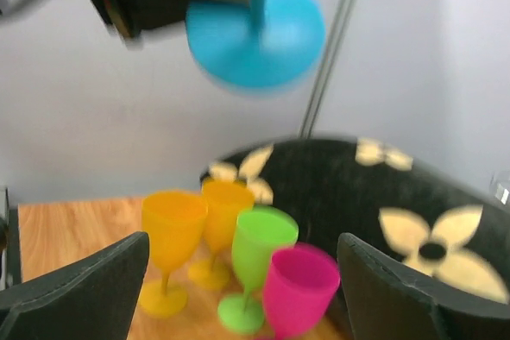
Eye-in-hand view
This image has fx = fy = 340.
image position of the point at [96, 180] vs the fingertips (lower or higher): Higher.
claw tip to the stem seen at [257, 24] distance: 112 mm.
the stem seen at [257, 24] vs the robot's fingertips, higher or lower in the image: Higher.
